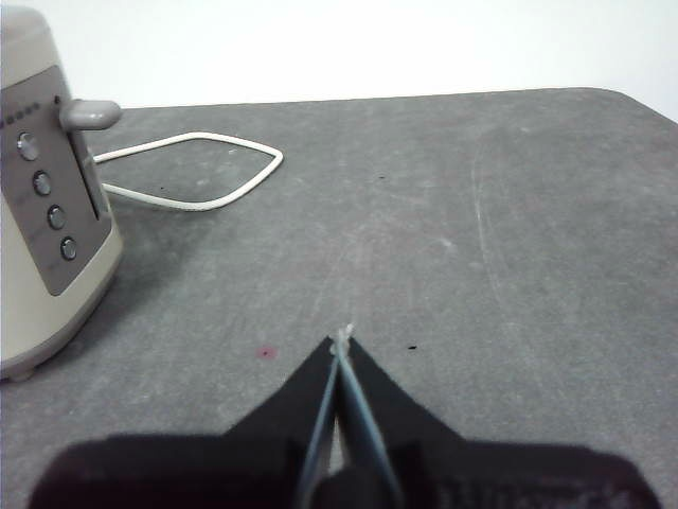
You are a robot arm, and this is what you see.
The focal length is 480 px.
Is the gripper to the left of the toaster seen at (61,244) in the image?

no

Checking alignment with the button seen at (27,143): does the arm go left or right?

That's left.

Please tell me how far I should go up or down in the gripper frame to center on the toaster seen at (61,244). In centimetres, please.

It's 2.2 centimetres down in the gripper's frame.

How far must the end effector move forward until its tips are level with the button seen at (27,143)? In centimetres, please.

13.4 centimetres in the pointing direction.

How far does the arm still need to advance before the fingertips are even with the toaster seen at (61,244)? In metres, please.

It's 0.141 metres.

